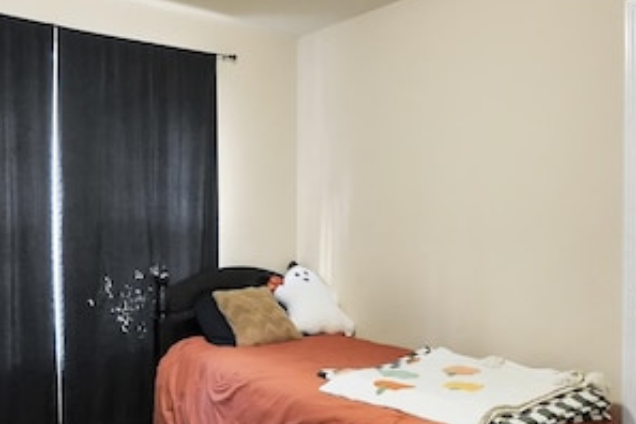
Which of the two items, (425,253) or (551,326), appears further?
(425,253)

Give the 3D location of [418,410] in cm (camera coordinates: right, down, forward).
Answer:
(34, 71, 218)

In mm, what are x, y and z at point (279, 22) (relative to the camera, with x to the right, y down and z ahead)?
(-270, -1202, 3885)

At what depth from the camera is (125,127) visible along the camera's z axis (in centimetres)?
324

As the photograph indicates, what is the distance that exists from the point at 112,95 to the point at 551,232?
7.57ft

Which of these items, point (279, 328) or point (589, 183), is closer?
point (589, 183)

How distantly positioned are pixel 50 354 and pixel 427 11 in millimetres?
2702

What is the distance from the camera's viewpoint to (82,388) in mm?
3045

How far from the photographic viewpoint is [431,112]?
338cm

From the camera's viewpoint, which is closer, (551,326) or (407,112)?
(551,326)

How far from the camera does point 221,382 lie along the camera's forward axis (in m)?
2.84

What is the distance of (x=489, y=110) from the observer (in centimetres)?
312

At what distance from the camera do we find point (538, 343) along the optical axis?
2903 mm

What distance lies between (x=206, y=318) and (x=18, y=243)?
1068 mm

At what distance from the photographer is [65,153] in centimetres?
302

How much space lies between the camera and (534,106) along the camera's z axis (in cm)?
294

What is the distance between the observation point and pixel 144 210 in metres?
3.31

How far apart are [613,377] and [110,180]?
8.38ft

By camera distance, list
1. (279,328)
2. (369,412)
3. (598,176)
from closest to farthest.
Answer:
1. (369,412)
2. (598,176)
3. (279,328)

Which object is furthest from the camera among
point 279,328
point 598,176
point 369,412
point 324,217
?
point 324,217

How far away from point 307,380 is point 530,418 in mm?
917

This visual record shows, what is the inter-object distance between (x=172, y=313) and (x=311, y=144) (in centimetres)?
148

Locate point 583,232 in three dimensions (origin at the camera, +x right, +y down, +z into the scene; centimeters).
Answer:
(113, 9, 277)
